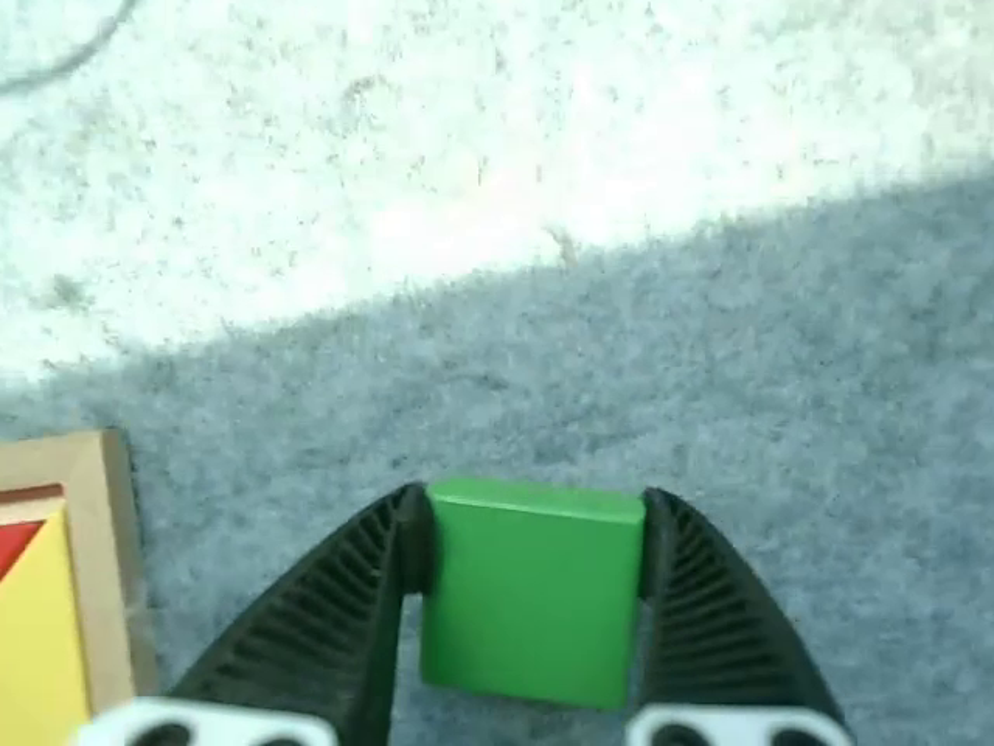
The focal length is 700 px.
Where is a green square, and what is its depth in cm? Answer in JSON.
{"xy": [533, 599], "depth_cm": 11.7}
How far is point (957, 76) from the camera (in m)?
0.136
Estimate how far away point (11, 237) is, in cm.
15.0
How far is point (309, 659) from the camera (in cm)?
8.4
